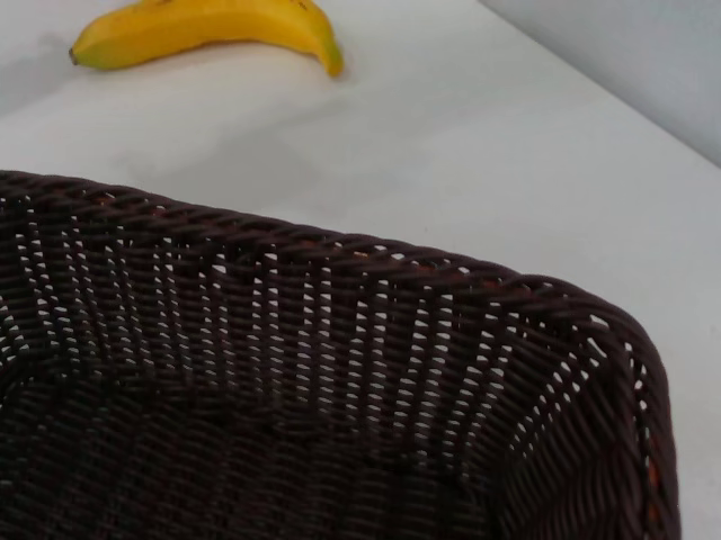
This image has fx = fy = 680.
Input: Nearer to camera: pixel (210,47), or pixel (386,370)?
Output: Pixel (386,370)
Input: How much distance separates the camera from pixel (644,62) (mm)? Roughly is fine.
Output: Approximately 435 millimetres
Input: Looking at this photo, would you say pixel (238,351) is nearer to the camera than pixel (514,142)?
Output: Yes
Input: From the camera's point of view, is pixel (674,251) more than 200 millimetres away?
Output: Yes
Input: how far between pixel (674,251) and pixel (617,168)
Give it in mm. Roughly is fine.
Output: Approximately 70 millimetres
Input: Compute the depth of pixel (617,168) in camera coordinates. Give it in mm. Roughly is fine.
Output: Approximately 430 millimetres
